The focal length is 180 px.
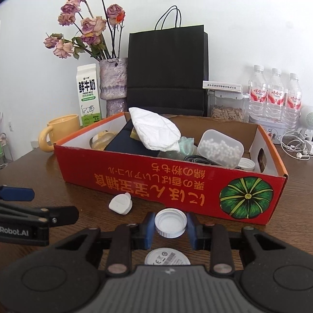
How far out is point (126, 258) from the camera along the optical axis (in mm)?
60

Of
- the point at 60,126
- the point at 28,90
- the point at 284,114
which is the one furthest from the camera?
the point at 28,90

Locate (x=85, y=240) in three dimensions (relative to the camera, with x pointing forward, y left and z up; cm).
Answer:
(7.5, 3.5, -3.9)

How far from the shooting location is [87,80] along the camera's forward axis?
55.2cm

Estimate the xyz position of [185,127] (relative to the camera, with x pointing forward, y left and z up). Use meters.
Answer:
(0.401, -0.066, 0.066)

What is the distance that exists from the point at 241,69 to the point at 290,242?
546mm

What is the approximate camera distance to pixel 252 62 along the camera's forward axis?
1.560ft

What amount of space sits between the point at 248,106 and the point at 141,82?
34.7cm

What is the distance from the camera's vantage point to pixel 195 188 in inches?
7.48

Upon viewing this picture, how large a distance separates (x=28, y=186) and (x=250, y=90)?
0.637 metres

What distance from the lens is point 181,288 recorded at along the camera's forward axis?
4.3 centimetres

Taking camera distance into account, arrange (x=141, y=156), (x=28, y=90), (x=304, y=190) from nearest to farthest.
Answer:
1. (x=141, y=156)
2. (x=304, y=190)
3. (x=28, y=90)

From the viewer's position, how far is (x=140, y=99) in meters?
0.569

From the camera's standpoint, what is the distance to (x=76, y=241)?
76 millimetres

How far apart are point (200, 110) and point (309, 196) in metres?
0.373

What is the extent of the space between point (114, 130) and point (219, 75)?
39.8 cm

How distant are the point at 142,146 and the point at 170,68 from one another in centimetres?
34.7

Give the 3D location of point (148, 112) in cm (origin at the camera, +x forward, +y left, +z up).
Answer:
(30.6, 1.5, 7.6)

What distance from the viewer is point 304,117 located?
0.421 m

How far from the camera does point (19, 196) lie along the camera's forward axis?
18.9cm

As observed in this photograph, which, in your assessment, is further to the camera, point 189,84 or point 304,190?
point 189,84

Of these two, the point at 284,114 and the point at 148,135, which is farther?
the point at 284,114

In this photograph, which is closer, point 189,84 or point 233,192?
point 233,192
